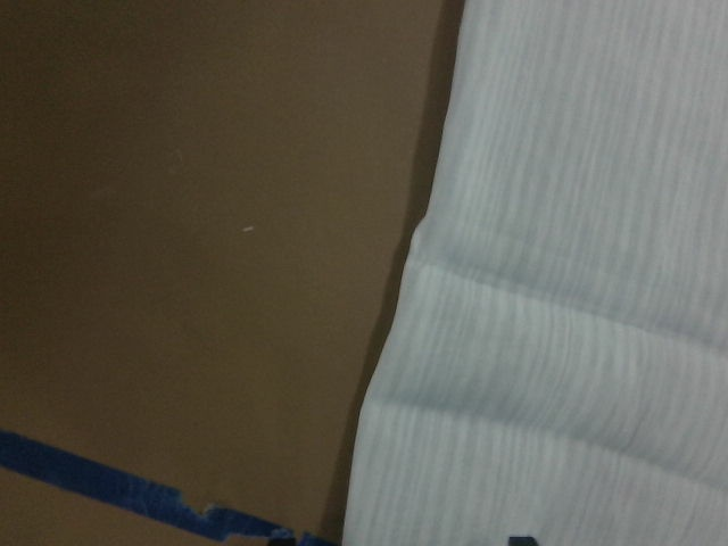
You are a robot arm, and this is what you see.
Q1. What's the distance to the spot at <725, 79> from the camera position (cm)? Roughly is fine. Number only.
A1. 18

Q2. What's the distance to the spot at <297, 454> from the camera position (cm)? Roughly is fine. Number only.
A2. 16

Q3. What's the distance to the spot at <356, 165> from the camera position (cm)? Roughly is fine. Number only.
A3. 16

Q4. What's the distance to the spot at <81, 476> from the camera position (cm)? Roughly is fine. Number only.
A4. 15

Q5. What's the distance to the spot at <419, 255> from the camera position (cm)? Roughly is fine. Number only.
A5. 16

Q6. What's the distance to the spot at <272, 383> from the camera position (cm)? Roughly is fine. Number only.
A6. 16

